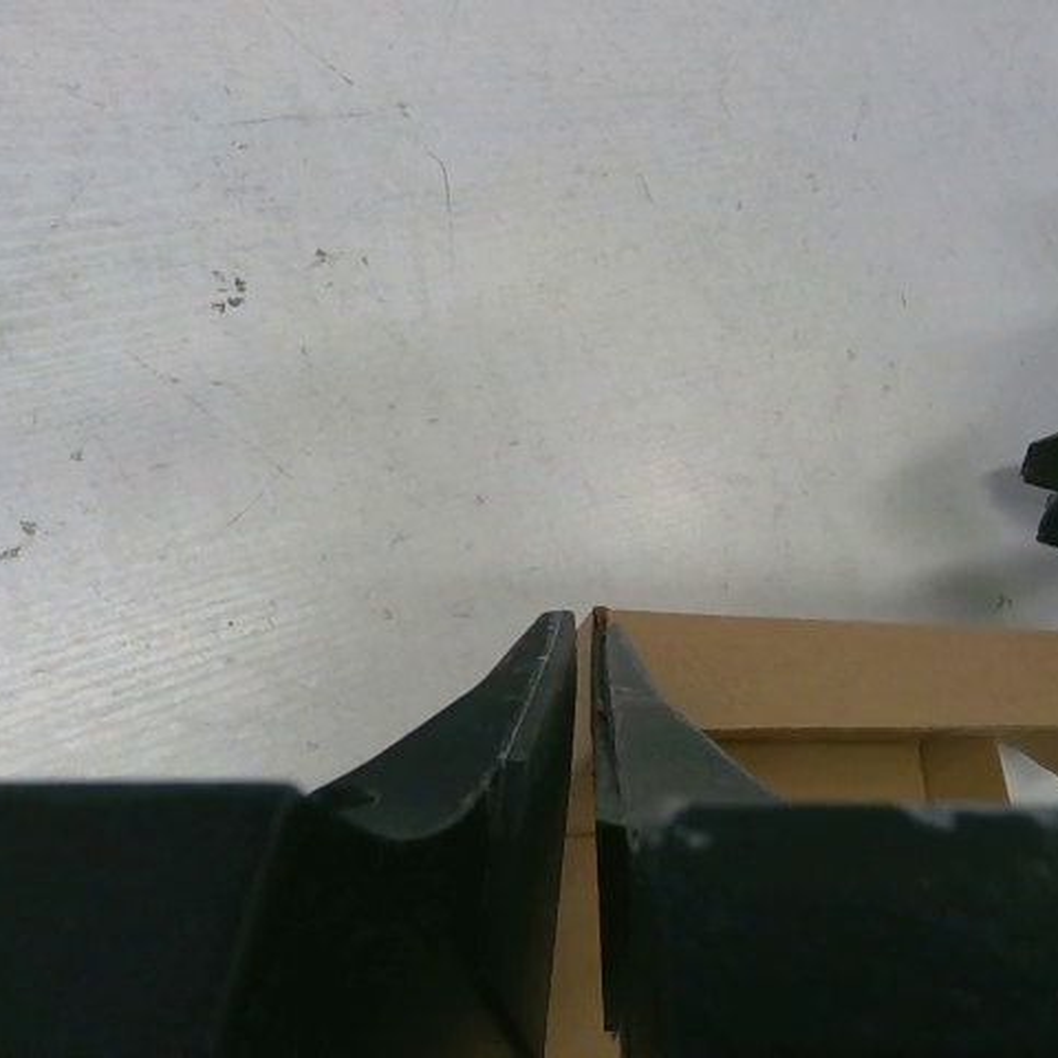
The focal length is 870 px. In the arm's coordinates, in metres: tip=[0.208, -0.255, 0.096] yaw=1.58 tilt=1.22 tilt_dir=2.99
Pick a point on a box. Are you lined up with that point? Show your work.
Box: pixel (838, 710)
Spot straight below the gripper: (464, 693)
Error right in the picture ≈ 0.051 m
Error up in the picture ≈ -0.010 m
Picture right, in the arm's axes = (cos(yaw), sin(yaw)) = (cos(1.58), sin(1.58)) = (-0.009, 1.000)
Picture up, in the arm's axes = (-sin(yaw), cos(yaw)) = (-1.000, -0.009)
Move = error right × picture right + error up × picture up = 0.051 × (-0.009, 1.000) + (-0.010) × (-1.000, -0.009) = (0.010, 0.051) m
Goal = tip + move = (0.208, -0.255) + (0.010, 0.051) = (0.218, -0.204) m
Distance to move = √(0.010² + 0.051²) = 0.052 m
Lined up (within 0.02 m)? 0.052 ≥ 0.02, so no
